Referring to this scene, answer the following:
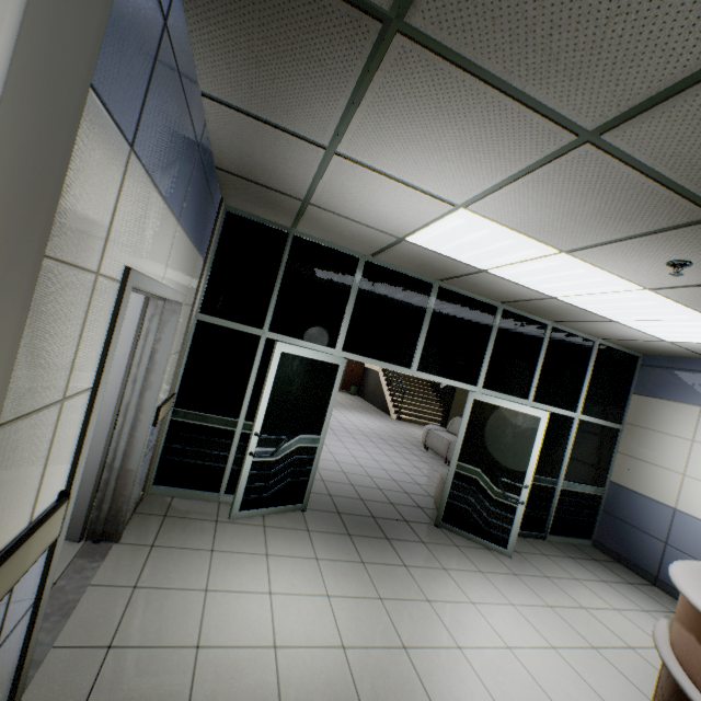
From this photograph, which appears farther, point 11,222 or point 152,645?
point 152,645

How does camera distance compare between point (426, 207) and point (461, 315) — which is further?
point (461, 315)

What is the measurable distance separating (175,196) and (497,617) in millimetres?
4399

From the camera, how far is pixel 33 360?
1.08 metres

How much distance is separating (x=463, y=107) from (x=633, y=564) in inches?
265

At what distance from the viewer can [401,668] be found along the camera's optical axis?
2.48 meters

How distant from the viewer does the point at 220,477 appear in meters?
4.10

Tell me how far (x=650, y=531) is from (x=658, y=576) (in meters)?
0.57

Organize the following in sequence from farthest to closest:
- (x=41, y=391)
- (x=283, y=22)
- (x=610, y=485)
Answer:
1. (x=610, y=485)
2. (x=283, y=22)
3. (x=41, y=391)

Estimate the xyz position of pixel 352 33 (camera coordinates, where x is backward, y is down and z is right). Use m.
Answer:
(-1.39, -1.26, 0.01)

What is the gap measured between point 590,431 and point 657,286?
138 inches

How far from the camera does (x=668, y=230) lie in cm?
215

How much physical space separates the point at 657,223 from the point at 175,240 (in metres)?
3.03

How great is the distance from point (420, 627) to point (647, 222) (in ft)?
11.2

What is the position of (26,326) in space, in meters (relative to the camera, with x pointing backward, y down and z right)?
(-1.00, -0.07, -0.92)

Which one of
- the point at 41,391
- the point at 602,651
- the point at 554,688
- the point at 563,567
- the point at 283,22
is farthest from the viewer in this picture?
the point at 563,567

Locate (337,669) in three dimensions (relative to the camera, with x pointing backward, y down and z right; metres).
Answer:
(-2.34, 2.13, -0.08)

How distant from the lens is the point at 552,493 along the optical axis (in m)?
5.55

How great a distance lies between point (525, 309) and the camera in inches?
195

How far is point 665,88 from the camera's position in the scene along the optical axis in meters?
1.27

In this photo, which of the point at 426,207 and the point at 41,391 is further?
the point at 426,207

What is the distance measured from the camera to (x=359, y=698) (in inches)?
86.0

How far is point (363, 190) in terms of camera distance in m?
2.68
